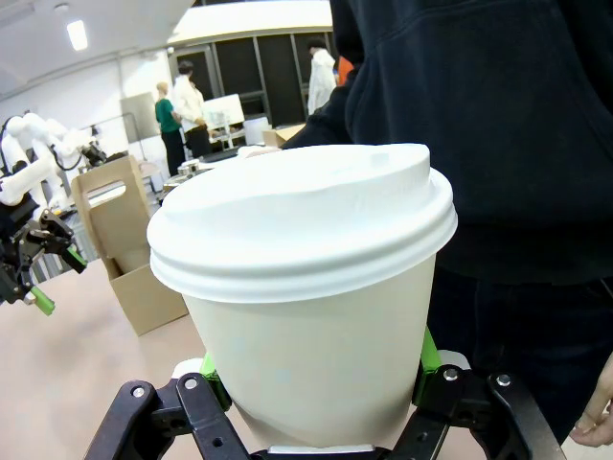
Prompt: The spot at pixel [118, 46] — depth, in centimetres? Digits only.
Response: 438.2

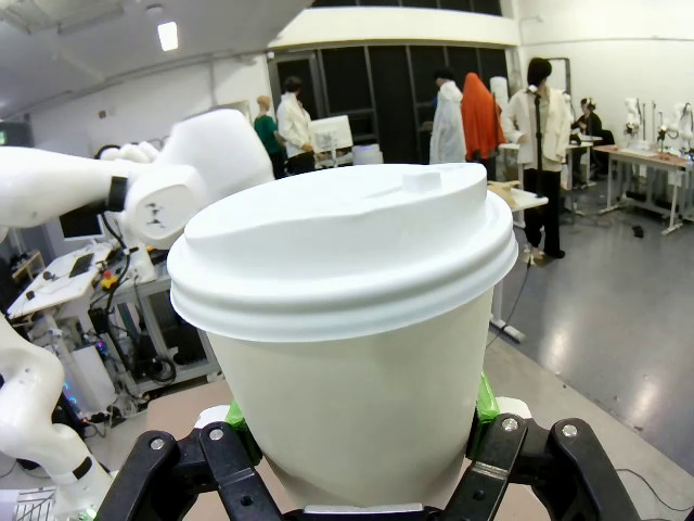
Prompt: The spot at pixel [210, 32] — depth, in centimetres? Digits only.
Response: 387.6

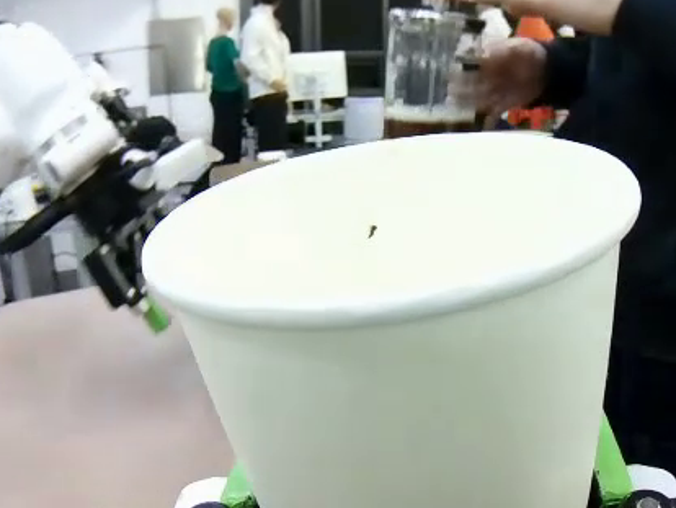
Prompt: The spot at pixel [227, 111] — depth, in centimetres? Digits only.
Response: 478.6

